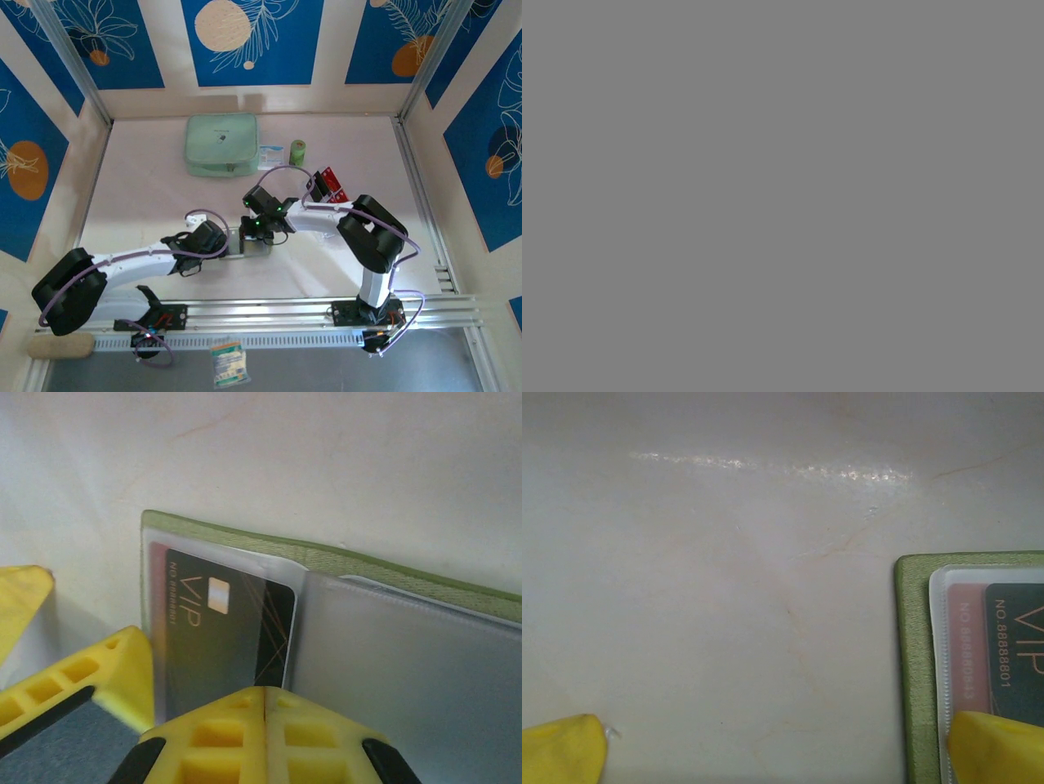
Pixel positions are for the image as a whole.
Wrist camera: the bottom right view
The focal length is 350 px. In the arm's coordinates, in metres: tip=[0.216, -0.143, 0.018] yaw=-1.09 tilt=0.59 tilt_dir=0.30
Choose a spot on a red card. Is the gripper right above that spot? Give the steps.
Red card: pixel (969, 656)
Where the gripper would land: (772, 725)
Gap right in the picture ≈ 0.057 m
Gap up in the picture ≈ 0.019 m
Picture right, in the arm's axes = (cos(yaw), sin(yaw)) = (cos(-1.09), sin(-1.09)) = (0.462, -0.887)
Picture up, in the arm's axes = (-sin(yaw), cos(yaw)) = (0.887, 0.462)
Move = gap right × picture right + gap up × picture up = 0.057 × (0.462, -0.887) + 0.019 × (0.887, 0.462) = (0.043, -0.042) m
Target = tip + move = (0.216, -0.143) + (0.043, -0.042) = (0.259, -0.185) m
Length of the move = √(0.043² + (-0.042)²) = 0.060 m
Lined up (within 0.02 m)? 0.060 ≥ 0.02, so no
